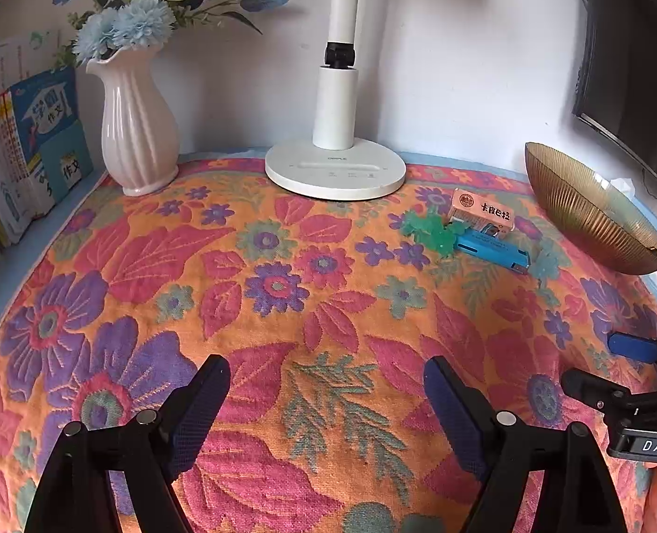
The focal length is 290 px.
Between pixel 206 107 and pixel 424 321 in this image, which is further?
pixel 206 107

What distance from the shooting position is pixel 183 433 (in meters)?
0.064

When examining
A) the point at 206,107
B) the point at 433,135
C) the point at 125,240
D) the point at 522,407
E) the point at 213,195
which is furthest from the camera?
the point at 433,135

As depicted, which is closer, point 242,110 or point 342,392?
point 342,392

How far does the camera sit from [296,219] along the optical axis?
0.771ft

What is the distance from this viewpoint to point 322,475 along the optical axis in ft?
0.324

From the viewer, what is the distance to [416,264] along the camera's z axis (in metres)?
0.202

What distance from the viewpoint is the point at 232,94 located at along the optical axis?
1.093 feet

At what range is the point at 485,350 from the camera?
15.1 centimetres

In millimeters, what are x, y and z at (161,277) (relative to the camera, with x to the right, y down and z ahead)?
(-115, 7, 175)

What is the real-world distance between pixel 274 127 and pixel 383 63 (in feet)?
0.597

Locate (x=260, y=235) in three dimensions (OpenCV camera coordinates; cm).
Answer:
(-5.2, -2.4, 21.5)

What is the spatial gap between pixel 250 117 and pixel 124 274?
0.290m

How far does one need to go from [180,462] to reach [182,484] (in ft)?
0.176

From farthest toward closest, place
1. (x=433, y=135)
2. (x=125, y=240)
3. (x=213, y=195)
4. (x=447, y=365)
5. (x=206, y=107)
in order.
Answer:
(x=433, y=135) → (x=206, y=107) → (x=213, y=195) → (x=125, y=240) → (x=447, y=365)

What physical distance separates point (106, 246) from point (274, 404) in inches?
7.89

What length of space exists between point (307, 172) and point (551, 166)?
38.6cm

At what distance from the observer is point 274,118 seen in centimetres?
36.5

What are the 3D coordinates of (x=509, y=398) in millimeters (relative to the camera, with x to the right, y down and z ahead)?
(103, 73, 127)

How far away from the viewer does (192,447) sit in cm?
6.7

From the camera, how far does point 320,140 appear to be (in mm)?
318

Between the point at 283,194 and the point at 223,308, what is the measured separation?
0.137m

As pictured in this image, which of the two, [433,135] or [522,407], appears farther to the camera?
[433,135]
